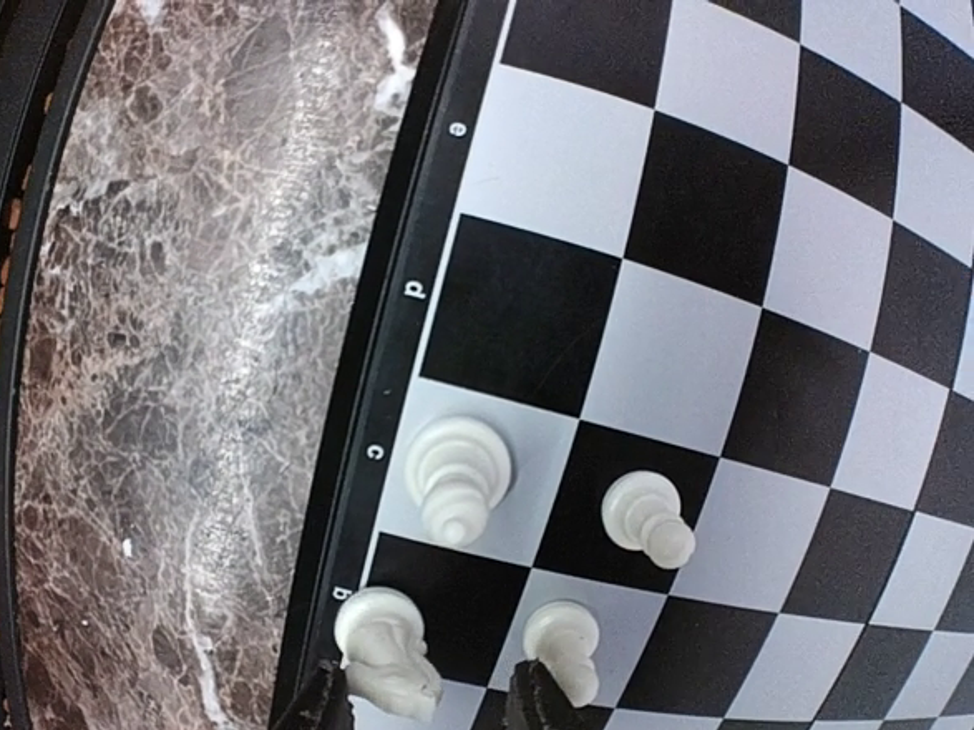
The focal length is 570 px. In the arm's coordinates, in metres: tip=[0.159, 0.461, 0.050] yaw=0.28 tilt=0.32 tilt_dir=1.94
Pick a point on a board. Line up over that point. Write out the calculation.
Board: pixel (684, 253)
Spot straight below the gripper: (431, 660)
Gap right in the image: about 0.049 m
Gap up in the image: about 0.077 m
Image right, in the arm's axes = (cos(yaw), sin(yaw)) = (cos(0.28), sin(0.28)) = (0.961, 0.276)
Image up, in the arm's axes = (-sin(yaw), cos(yaw)) = (-0.276, 0.961)
Move = gap right * image right + gap up * image up = 0.049 * (0.961, 0.276) + 0.077 * (-0.276, 0.961) = (0.026, 0.088) m
Target = tip + move = (0.159, 0.461) + (0.026, 0.088) = (0.185, 0.549) m
Length of the move = sqrt(0.026^2 + 0.088^2) = 0.092 m
Lined up before the move (within 0.02 m)? 0.092 >= 0.02, so no
